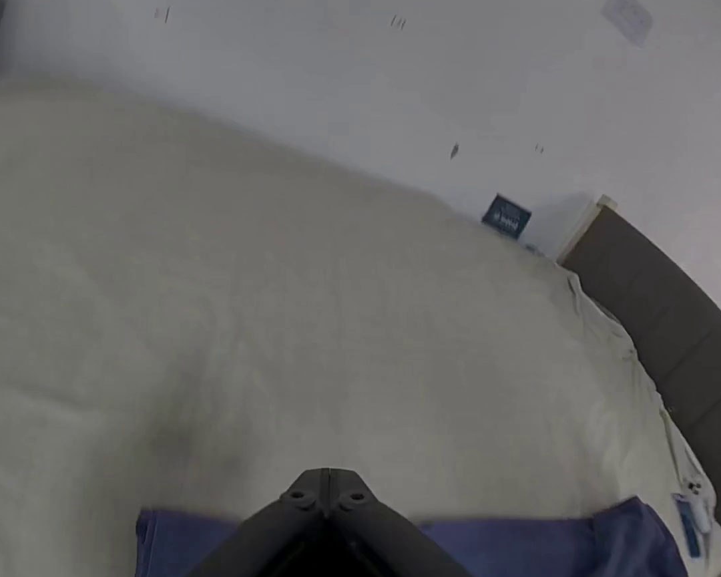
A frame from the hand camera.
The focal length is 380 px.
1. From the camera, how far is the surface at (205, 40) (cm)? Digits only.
87.3
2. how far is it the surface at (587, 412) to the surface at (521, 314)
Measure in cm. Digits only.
25.1
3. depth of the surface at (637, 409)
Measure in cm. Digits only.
69.1
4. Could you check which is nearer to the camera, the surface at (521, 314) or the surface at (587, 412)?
surface at (587, 412)
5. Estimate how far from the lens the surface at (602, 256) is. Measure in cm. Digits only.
114.7
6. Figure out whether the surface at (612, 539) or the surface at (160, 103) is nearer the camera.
surface at (612, 539)
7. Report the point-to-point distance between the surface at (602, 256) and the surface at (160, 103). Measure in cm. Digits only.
150.6
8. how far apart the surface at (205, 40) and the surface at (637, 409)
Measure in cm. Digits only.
145.9
